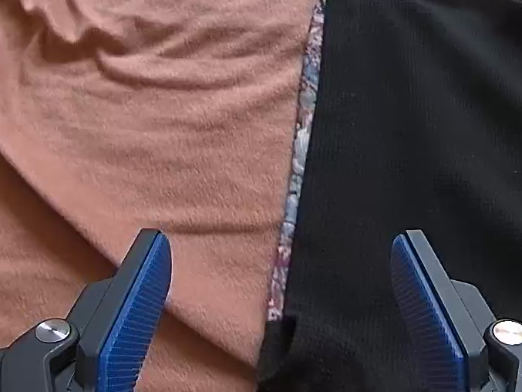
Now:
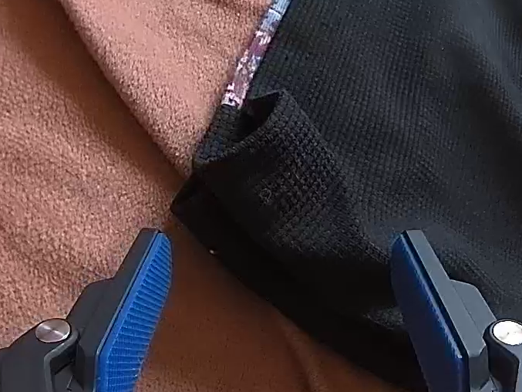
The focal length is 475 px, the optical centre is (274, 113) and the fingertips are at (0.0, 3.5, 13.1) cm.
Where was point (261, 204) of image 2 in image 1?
out of view
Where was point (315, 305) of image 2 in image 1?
out of view
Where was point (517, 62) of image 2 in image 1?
[511, 163]
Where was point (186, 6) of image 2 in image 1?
[223, 244]
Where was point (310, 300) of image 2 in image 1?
out of view
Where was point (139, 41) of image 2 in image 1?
[198, 289]
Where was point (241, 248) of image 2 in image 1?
out of view
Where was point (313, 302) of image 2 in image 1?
out of view
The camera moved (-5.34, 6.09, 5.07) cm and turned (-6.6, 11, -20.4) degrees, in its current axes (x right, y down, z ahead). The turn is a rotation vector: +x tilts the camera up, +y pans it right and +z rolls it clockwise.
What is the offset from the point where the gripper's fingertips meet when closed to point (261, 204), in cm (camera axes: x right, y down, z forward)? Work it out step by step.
Match in image 1: out of view, so can't triangulate
Depth ~ 12.8 cm
Right of the camera = (x - centre x) * depth / focal length = (261 - 274) * 12.8 / 475 = -0.4 cm
Down from the camera = (y - centre y) * depth / focal length = (204 - 113) * 12.8 / 475 = 2.5 cm
From the fingertips = (right, down, depth) - fingertips = (-0.4, 2.5, 12.8) - (0.0, 3.5, 13.1) = (-0.4, -1.0, -0.3) cm
Would the fingertips close on that exact spot? maybe
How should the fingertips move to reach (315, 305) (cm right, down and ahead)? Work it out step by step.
Match in image 1: out of view, so can't triangulate
Depth ~ 14.0 cm
Right of the camera ~ 1.3 cm
Down from the camera ~ 6.0 cm
From the fingertips = (right, down, depth) - fingertips = (1.3, 6.0, 14.0) - (0.0, 3.5, 13.1) = (1.3, 2.5, 0.9) cm
Would the fingertips close on that exact spot? no
